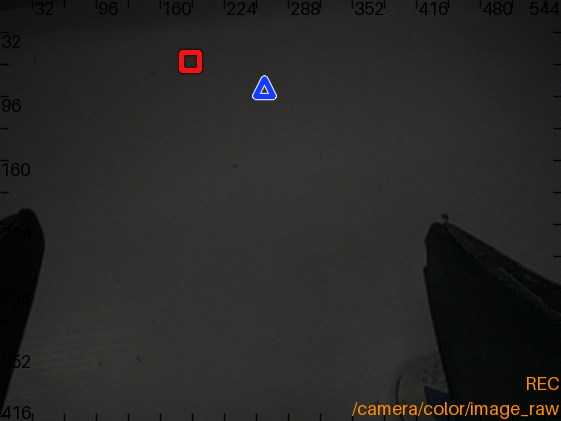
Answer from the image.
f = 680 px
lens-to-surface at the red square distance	490 mm
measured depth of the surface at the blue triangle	491 mm
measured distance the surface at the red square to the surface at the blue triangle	58 mm
